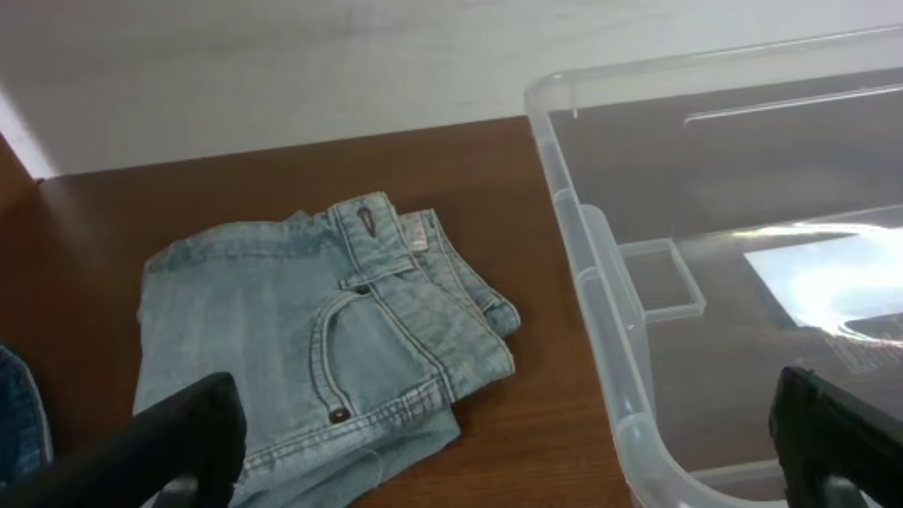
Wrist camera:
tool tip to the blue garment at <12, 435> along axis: 13.0 cm
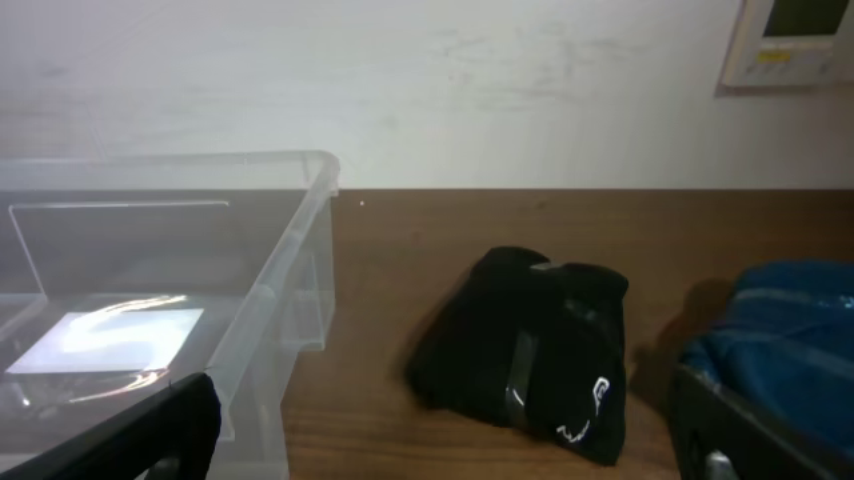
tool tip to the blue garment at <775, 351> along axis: 14.1 cm
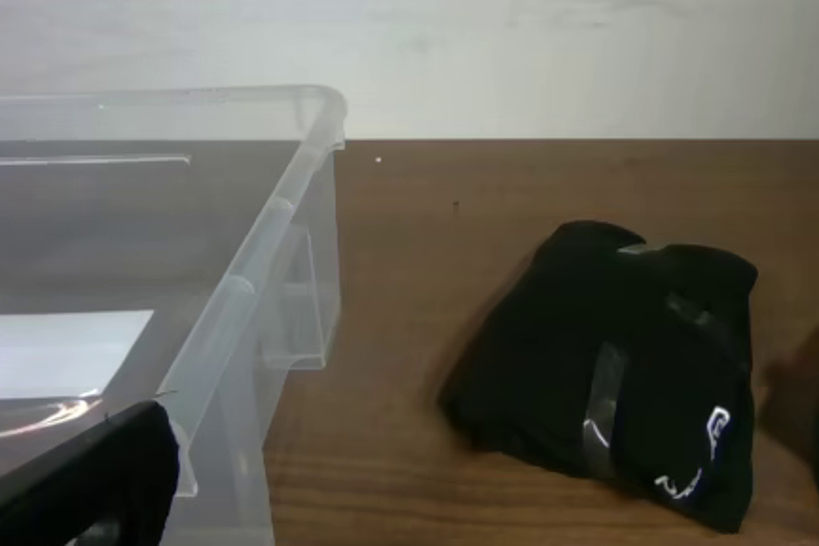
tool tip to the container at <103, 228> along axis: 27.6 cm
